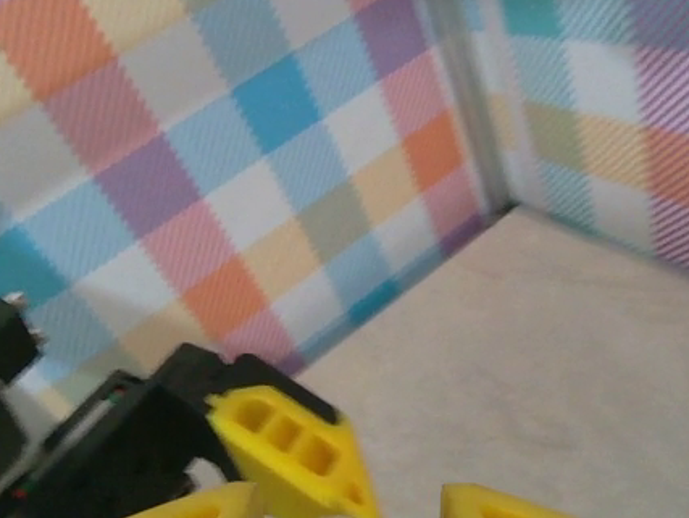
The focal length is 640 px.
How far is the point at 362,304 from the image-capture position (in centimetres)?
91.2

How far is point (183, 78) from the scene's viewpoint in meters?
0.672

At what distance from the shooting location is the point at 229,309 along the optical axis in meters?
0.801

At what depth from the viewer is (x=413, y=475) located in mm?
637

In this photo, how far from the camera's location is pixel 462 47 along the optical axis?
815 millimetres

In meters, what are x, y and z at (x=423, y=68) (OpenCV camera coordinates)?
(0.102, -0.245, 0.823)

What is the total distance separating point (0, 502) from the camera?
0.178 meters

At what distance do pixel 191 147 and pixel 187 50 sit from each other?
10.1 centimetres

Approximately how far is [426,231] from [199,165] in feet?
1.179

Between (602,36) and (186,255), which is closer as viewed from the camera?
(602,36)

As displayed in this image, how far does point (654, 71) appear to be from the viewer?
1.999ft

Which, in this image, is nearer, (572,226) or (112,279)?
(112,279)

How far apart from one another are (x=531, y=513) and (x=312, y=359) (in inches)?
32.79

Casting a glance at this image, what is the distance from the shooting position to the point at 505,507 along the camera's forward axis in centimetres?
8.0

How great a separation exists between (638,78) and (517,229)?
283 millimetres

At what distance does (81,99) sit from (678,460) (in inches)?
25.65

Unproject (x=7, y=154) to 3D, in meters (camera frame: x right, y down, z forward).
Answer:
(-0.327, -0.101, 0.613)

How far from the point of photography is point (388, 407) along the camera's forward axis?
0.717 meters

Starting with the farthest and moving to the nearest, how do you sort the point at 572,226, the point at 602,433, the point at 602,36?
the point at 572,226 → the point at 602,36 → the point at 602,433

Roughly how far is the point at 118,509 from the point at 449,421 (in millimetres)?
522

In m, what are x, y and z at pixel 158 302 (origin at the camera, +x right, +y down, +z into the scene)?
(-0.219, 0.052, 0.746)

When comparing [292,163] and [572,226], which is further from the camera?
[572,226]

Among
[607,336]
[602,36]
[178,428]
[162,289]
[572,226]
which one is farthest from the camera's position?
[572,226]
